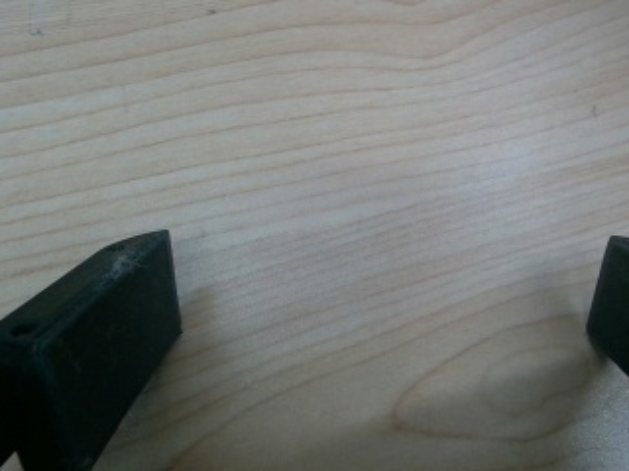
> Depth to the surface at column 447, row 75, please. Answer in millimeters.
126 millimetres
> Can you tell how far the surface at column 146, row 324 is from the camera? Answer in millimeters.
77 millimetres
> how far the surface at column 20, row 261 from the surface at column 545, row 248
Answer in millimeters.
129 millimetres
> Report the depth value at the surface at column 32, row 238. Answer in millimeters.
111 millimetres
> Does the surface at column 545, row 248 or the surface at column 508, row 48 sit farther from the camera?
the surface at column 508, row 48
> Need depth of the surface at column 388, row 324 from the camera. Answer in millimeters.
97 millimetres
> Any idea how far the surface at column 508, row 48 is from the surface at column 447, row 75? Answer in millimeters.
24 millimetres
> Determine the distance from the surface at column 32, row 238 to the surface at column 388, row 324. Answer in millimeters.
91 millimetres
